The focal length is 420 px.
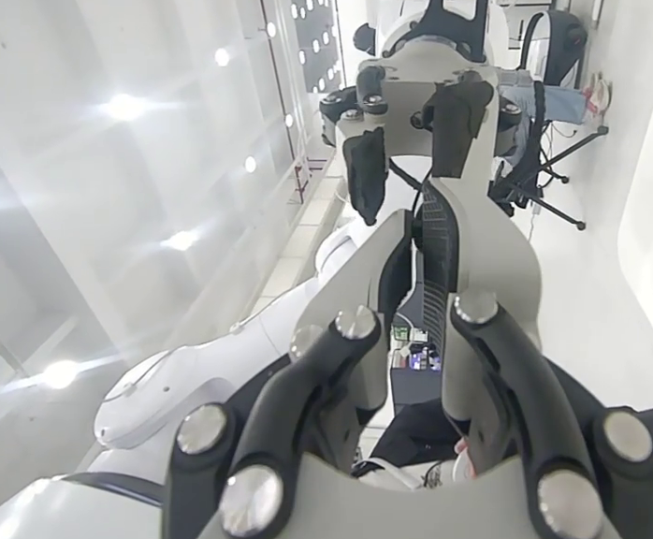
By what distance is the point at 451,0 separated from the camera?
201 mm

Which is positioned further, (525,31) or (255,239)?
(255,239)

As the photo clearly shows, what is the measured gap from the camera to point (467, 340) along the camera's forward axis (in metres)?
0.083

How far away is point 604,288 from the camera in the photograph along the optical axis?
2046 millimetres

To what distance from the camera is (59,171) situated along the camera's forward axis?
13.573ft

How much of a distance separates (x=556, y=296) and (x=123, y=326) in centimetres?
413.9

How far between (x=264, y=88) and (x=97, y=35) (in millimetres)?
2434

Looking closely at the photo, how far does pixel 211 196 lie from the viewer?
5573mm

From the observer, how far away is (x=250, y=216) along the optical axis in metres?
6.221

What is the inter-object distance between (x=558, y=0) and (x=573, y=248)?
192.2 cm

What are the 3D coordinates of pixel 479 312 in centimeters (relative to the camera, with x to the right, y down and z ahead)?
(3.2, 0.8, 8.2)

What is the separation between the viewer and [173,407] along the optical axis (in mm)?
526

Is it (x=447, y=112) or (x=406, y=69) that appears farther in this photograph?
(x=406, y=69)

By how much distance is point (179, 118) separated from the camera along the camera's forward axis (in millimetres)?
5011

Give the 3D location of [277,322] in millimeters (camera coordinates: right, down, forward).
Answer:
(-51, 58, 536)

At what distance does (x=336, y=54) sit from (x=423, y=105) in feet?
23.766

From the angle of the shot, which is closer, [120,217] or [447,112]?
[447,112]

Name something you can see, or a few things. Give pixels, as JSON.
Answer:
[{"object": "zip tie", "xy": [407, 179]}]
